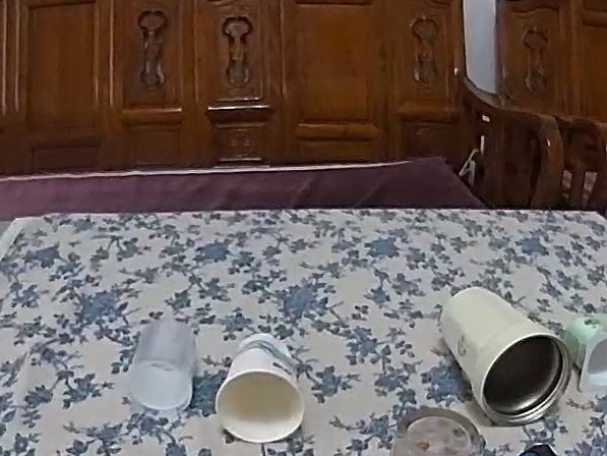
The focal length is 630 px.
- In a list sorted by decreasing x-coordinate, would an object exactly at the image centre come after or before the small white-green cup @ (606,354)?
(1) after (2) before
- (1)
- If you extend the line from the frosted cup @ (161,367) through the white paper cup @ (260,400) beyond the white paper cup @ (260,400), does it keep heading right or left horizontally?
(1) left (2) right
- (2)
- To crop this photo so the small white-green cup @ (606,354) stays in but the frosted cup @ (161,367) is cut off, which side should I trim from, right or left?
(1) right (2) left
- (2)
